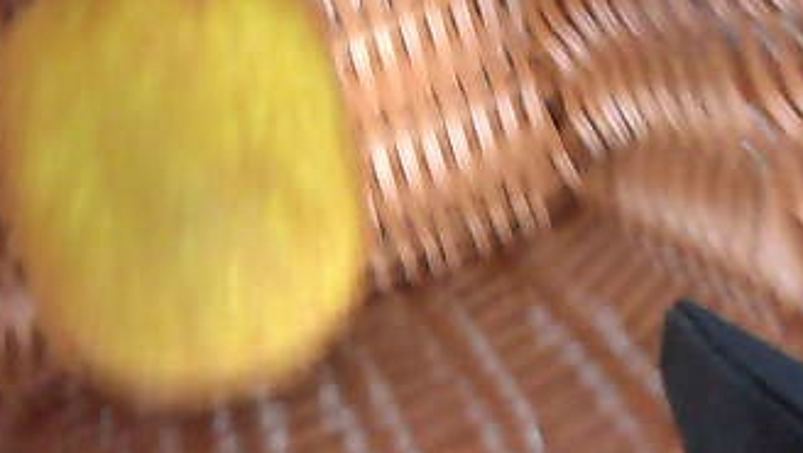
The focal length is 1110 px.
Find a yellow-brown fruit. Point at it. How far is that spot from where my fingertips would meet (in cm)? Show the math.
Where the fingertips would meet: at (265, 339), depth ≈ 12.3 cm
Yellow-brown fruit: at (177, 167), depth ≈ 16.8 cm
Ahead = object depth - fingertip depth = 16.8 - 12.3 = 4.5 cm
Right of the fingertips ≈ -1.3 cm
Down from the fingertips ≈ -1.5 cm
Straight-line distance = √(ahead² + right² + down²) = √(4.5² + (-1.3)² + (-1.5)²) = 4.9 cm
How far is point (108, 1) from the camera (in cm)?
16.8
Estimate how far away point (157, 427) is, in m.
0.20
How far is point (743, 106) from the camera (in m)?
0.17
